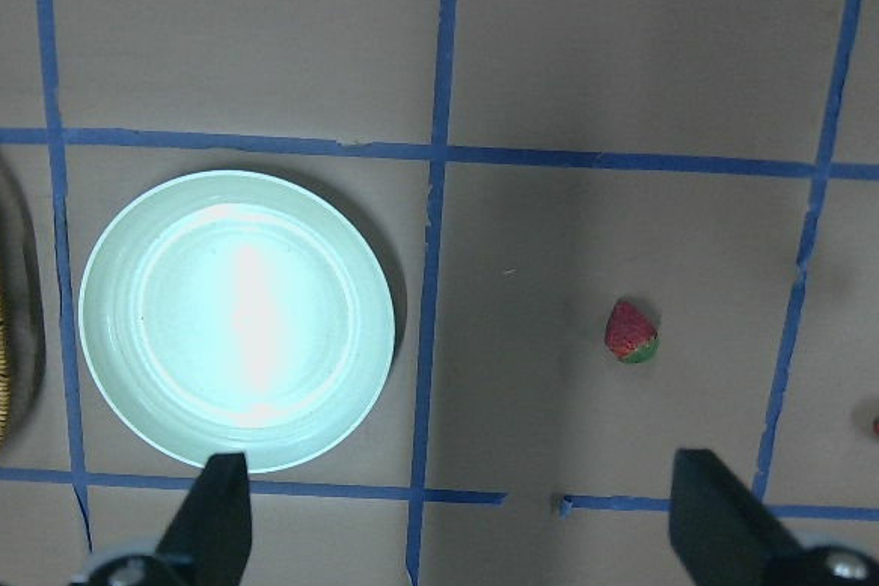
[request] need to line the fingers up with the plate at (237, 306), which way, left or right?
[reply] From what I can see, left.
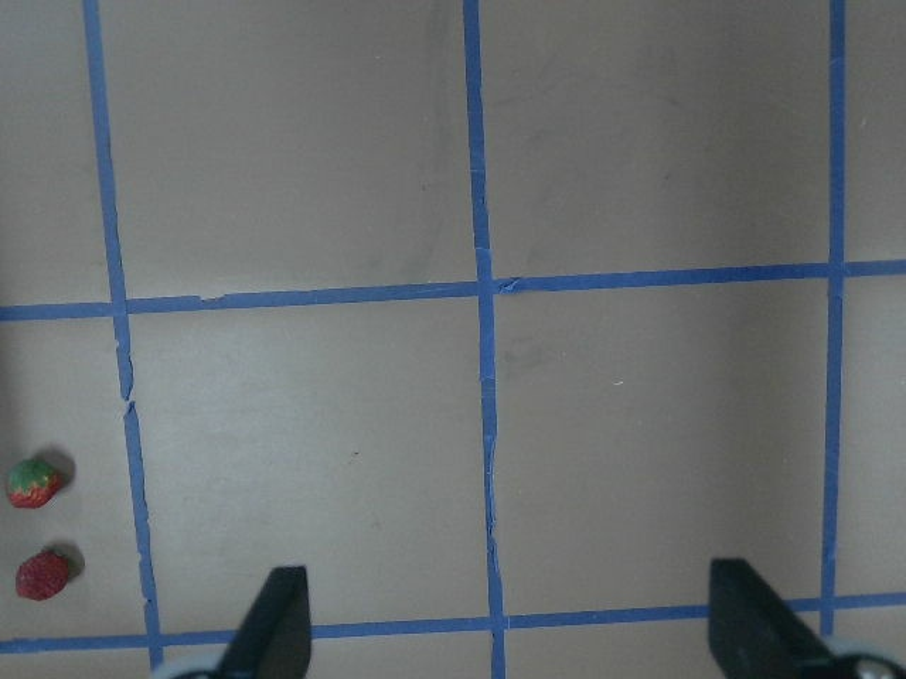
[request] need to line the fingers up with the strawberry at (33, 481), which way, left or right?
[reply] From what I can see, left.
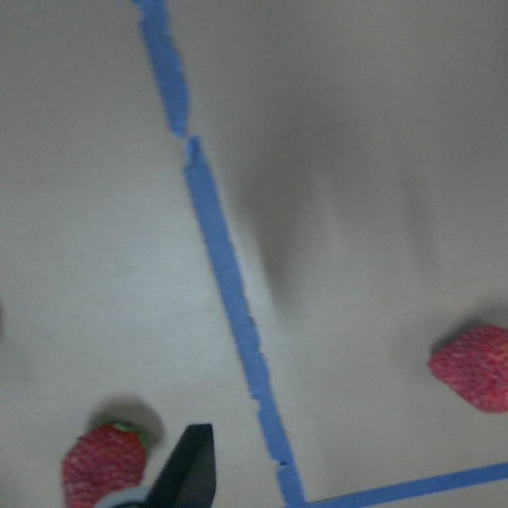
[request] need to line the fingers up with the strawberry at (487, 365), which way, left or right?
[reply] From what I can see, right.
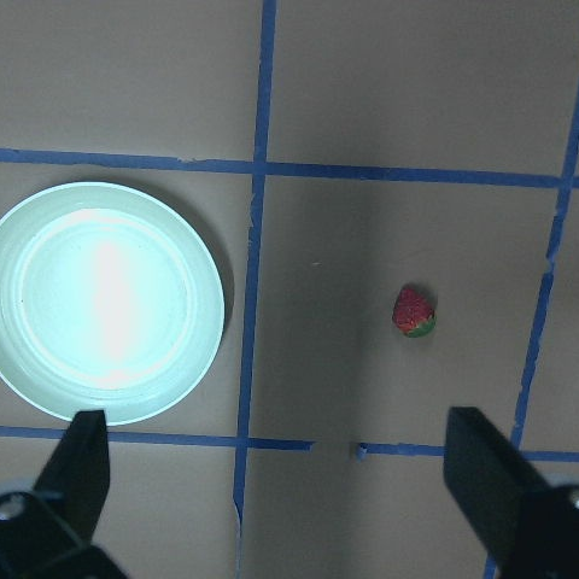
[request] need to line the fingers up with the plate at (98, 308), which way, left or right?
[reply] From what I can see, left.
